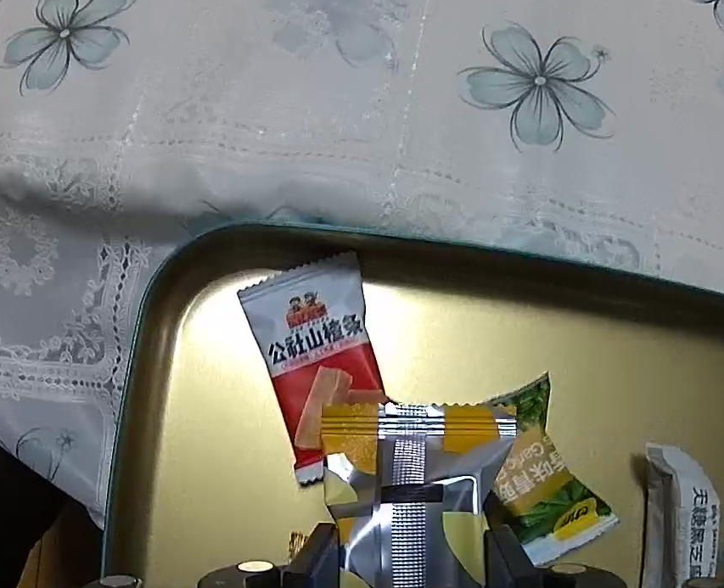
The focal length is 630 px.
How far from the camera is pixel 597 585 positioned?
3.55 inches

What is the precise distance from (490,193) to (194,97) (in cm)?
14.5

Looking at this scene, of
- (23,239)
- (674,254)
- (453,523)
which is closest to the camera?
(453,523)

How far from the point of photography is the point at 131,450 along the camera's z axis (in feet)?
0.72

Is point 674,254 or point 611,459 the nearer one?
point 611,459

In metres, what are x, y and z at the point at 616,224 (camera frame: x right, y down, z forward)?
(0.116, -0.035, 0.276)

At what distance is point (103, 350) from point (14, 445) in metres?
0.07

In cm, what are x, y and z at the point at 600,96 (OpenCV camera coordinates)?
(11.9, -10.5, 29.9)

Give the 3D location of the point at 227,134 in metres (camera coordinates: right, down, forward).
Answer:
(-0.062, -0.074, 0.281)

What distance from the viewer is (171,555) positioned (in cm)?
22.1

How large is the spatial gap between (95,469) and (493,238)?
0.713 ft

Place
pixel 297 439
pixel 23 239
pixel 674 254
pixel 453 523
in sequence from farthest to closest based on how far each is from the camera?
pixel 23 239 → pixel 674 254 → pixel 297 439 → pixel 453 523

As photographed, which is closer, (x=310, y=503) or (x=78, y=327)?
(x=310, y=503)

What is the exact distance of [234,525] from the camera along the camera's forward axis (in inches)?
8.88

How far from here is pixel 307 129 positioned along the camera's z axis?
0.28 metres

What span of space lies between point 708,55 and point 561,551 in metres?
0.29

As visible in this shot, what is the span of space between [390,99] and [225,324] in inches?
5.11

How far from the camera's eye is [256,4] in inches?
12.05

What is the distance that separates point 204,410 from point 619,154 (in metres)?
0.22

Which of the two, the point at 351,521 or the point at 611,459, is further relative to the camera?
the point at 611,459

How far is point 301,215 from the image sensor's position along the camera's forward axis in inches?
10.60

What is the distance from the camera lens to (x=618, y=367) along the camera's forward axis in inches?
9.85

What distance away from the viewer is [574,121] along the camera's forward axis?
29.1 centimetres
